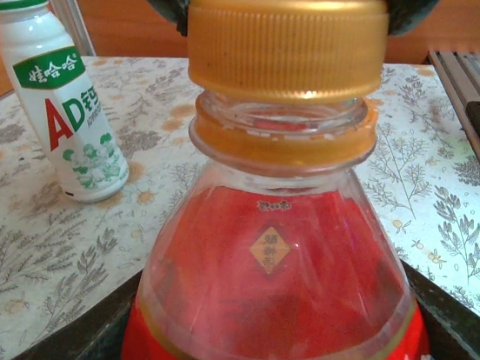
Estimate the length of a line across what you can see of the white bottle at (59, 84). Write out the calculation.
True span ≈ 5.6 cm
Edge pixels: (21, 102), (86, 72)
Span in the image = √((86 − 21)² + (102 − 72)²) = 72 px
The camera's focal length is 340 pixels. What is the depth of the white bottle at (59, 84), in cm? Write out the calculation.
Depth = focal length × true span / span in the image = 340 × 5.6 / 72 = 26.4 cm
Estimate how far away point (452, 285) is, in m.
0.253
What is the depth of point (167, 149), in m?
0.417
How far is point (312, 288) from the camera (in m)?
0.060
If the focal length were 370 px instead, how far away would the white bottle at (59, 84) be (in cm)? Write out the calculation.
Depth = focal length × true span / span in the image = 370 × 5.6 / 72 = 28.8 cm
